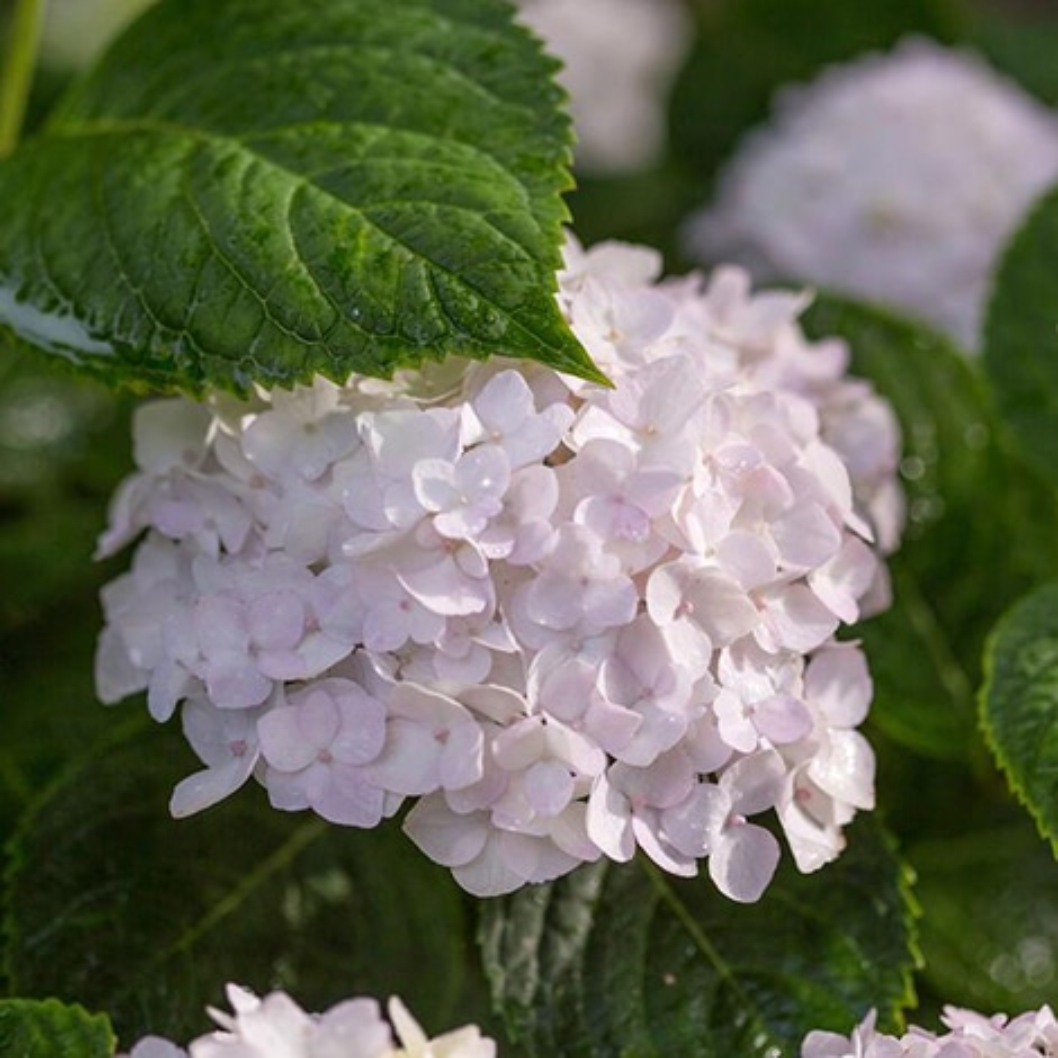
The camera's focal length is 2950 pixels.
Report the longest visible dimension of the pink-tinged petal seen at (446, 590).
About 0.019 m.
